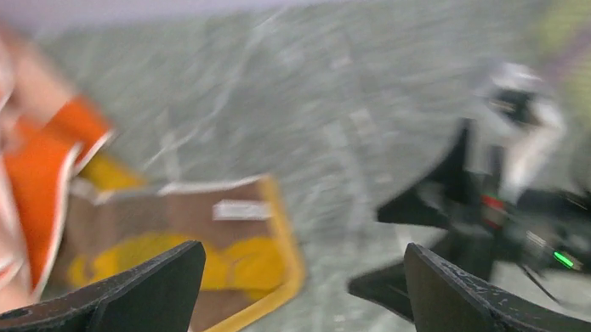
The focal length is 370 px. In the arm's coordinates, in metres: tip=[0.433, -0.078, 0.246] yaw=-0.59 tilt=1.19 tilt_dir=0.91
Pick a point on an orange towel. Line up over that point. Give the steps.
Orange towel: pixel (34, 131)
Where the gripper would land: (269, 286)
Offset right in the image ≈ -0.211 m
Offset up in the image ≈ 0.122 m
Image right, in the arm's axes = (cos(yaw), sin(yaw)) = (cos(-0.59), sin(-0.59)) = (0.831, -0.556)
Image up, in the arm's axes = (-sin(yaw), cos(yaw)) = (0.556, 0.831)
Move = offset right × image right + offset up × image up = -0.211 × (0.831, -0.556) + 0.122 × (0.556, 0.831) = (-0.108, 0.219) m
Goal = tip + move = (0.433, -0.078) + (-0.108, 0.219) = (0.325, 0.141) m
Distance to move = √((-0.108)² + 0.219²) = 0.244 m
Lined up already (within 0.02 m)? 0.244 ≥ 0.02, so no
